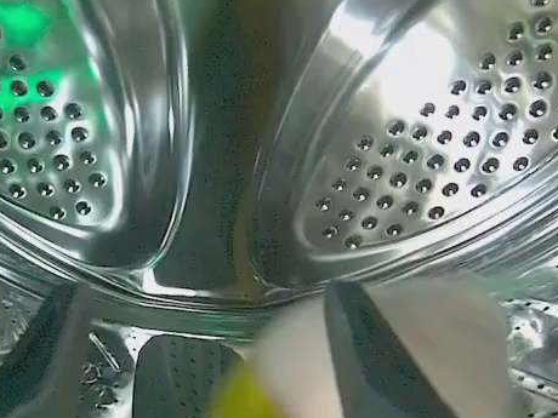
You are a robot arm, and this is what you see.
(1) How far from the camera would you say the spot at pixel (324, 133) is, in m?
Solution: 0.329 meters.
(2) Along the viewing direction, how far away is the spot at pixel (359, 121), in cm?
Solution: 32.9 centimeters.
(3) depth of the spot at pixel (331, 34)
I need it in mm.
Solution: 309 millimeters.
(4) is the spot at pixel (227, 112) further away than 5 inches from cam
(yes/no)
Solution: Yes.
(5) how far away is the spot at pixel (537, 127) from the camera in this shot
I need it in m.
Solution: 0.337 meters.
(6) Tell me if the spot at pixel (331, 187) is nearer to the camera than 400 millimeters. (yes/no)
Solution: Yes.
